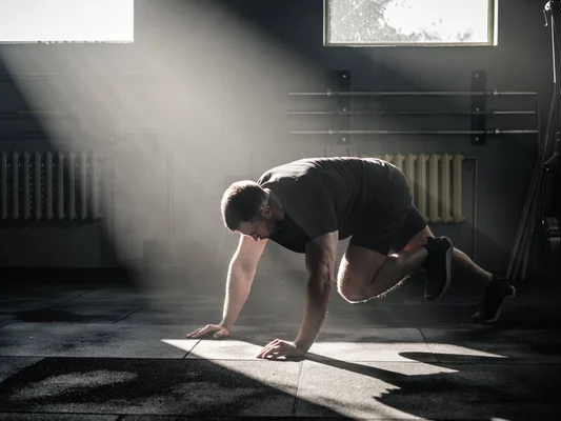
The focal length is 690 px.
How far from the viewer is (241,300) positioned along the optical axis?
2954 mm

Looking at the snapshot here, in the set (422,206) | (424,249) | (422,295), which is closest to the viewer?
(424,249)

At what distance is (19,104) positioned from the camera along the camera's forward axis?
5.97 metres

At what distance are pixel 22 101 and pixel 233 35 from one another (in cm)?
192

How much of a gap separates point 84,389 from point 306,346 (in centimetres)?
80

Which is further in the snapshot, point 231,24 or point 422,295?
point 231,24

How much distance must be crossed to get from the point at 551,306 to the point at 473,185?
1.88 m

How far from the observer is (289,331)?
3309mm

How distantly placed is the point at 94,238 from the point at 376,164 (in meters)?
3.71

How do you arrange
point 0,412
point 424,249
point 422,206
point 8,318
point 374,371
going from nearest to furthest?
point 0,412 → point 374,371 → point 424,249 → point 8,318 → point 422,206

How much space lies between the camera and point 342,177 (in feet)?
8.86

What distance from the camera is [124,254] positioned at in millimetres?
5975

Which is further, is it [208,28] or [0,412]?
[208,28]

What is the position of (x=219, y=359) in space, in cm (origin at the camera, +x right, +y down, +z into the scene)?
(-23, 57, 266)

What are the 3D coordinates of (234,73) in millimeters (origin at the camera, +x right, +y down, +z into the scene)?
(-389, -1152, 5801)

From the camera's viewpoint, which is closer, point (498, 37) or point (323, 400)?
point (323, 400)

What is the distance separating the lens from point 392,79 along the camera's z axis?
18.8ft

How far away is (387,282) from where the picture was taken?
296cm

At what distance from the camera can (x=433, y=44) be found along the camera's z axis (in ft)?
19.0

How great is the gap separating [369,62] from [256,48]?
0.95 metres

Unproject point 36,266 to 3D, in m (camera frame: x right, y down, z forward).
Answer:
(-2.13, 0.49, 6.03)

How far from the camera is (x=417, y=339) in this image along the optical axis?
307 cm

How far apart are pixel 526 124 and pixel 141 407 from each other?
15.0 ft
